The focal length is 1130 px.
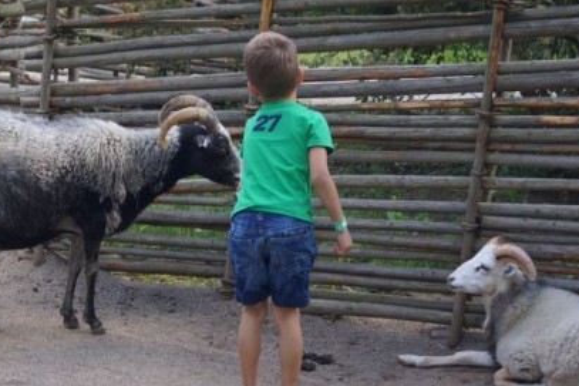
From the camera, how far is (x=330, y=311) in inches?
267

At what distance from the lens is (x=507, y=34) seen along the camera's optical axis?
20.7 ft

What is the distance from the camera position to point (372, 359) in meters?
6.26

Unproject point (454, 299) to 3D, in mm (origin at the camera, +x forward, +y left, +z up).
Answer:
(6474, -936, -607)

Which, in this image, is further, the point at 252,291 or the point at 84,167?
the point at 84,167

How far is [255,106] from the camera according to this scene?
6.88 meters

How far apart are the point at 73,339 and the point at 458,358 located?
6.94ft

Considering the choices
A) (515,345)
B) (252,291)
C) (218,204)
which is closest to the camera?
(252,291)

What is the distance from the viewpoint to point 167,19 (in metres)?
7.29

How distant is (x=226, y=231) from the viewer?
7250 millimetres

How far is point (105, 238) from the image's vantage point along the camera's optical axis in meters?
6.87

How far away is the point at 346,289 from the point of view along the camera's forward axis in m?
7.21

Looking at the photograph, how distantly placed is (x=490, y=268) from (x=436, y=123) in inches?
39.6

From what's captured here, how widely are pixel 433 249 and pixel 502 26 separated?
1300mm

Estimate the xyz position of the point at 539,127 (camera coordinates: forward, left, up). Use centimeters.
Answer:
(627, -136, 36)

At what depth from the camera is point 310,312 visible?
22.6 ft

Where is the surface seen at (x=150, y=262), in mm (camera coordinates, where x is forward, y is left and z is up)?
(7433, 921, -460)

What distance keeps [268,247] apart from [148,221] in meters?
2.71

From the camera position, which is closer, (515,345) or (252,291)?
(252,291)

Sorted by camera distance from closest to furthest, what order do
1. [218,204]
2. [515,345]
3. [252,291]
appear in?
[252,291], [515,345], [218,204]

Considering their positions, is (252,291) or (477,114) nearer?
(252,291)

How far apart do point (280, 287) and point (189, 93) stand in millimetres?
2693

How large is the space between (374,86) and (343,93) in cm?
19
